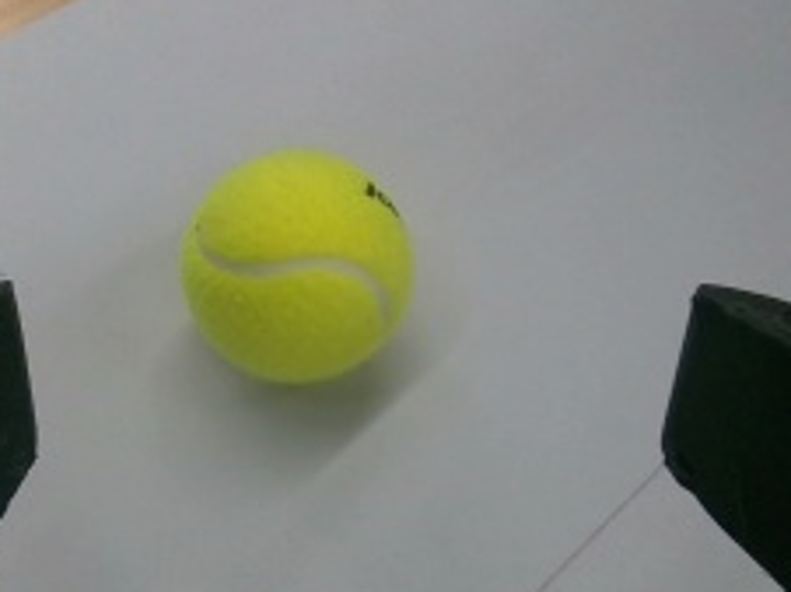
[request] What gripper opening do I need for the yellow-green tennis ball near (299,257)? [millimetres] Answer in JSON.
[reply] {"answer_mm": 61}
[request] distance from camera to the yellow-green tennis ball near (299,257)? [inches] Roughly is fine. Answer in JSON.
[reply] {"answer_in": 7}
